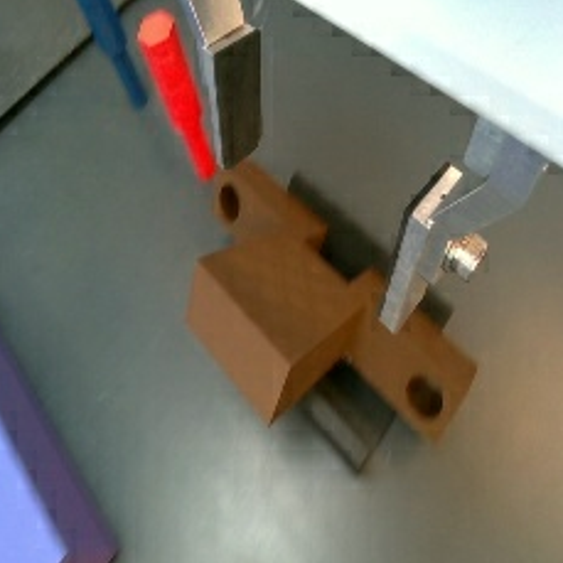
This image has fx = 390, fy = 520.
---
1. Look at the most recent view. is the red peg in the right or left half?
left
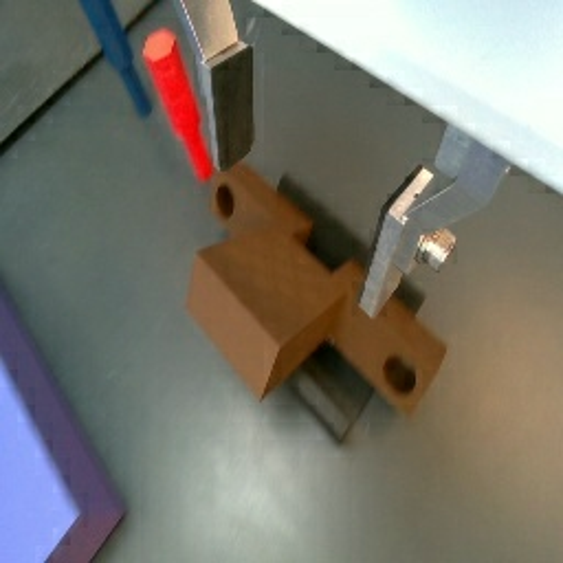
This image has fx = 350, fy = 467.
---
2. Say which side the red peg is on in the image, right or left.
left
